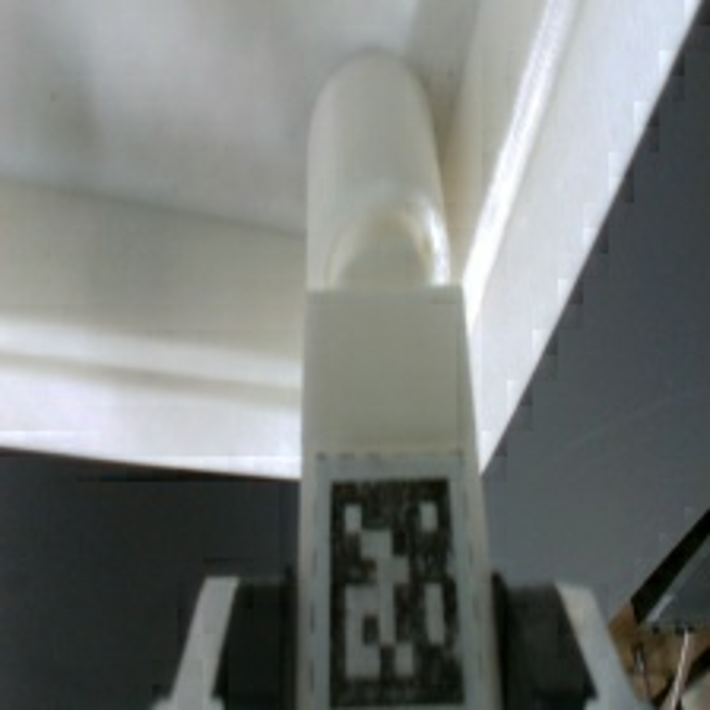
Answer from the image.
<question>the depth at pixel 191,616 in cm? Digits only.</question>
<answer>25.3</answer>
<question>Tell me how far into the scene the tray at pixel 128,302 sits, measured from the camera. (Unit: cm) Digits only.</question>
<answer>12.2</answer>
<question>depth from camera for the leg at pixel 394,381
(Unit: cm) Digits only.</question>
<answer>7.9</answer>
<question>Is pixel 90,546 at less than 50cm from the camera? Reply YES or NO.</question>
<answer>YES.</answer>
